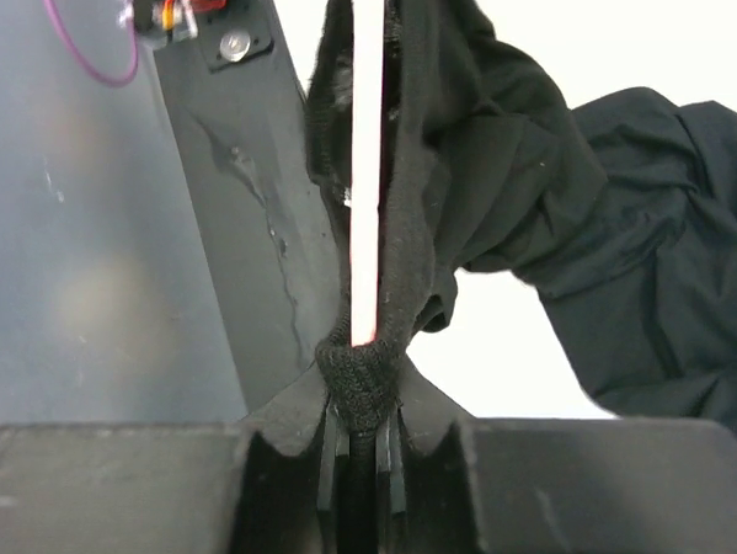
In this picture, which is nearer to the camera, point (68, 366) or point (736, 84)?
point (736, 84)

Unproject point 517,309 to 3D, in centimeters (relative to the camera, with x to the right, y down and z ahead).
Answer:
(12.9, 2.8, 41.9)

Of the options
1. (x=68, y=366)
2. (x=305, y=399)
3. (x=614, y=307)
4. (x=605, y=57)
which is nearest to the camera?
(x=305, y=399)

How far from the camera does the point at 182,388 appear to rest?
454mm

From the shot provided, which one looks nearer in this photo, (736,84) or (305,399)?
(305,399)

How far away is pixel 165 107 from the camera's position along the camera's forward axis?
48.3cm

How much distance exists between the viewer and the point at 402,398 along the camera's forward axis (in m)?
0.089

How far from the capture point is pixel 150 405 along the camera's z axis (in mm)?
457

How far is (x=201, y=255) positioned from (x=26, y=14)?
1.130ft

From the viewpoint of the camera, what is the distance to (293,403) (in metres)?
0.086

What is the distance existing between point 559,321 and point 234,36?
409 mm

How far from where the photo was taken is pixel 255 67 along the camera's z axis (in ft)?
1.554

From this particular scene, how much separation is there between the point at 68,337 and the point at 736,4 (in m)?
0.690

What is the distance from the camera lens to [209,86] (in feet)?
1.569

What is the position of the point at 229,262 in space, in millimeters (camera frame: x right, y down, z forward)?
(-132, -14, 459)

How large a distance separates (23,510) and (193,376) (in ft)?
1.490

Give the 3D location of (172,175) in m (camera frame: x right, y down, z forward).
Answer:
(-0.194, -0.101, 0.475)

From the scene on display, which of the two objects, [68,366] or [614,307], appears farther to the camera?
[68,366]

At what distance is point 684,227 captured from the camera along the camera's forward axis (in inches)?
14.80

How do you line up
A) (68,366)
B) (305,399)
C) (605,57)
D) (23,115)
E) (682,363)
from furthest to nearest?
(23,115), (68,366), (605,57), (682,363), (305,399)

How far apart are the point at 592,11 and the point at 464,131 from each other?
233mm

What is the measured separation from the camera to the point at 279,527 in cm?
3.6

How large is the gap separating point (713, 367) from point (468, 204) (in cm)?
22.9
